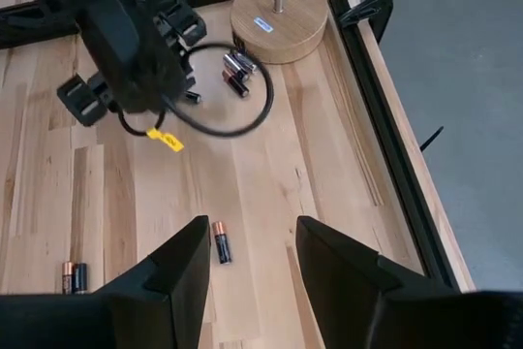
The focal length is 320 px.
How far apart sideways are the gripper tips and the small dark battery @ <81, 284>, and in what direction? Left: 186 mm.
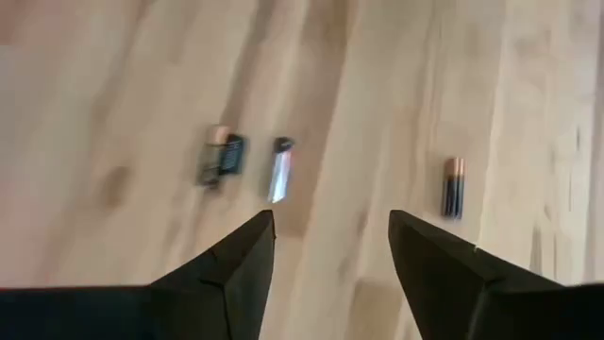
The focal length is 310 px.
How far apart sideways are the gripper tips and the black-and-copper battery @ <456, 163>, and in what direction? Right: 110 mm.
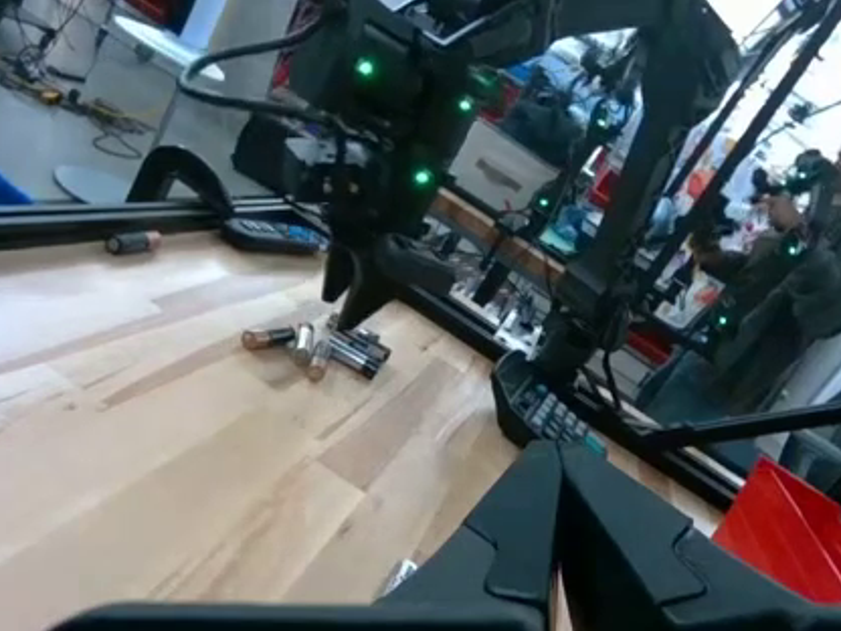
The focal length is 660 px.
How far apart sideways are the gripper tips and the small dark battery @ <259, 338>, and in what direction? Left: 194 mm.
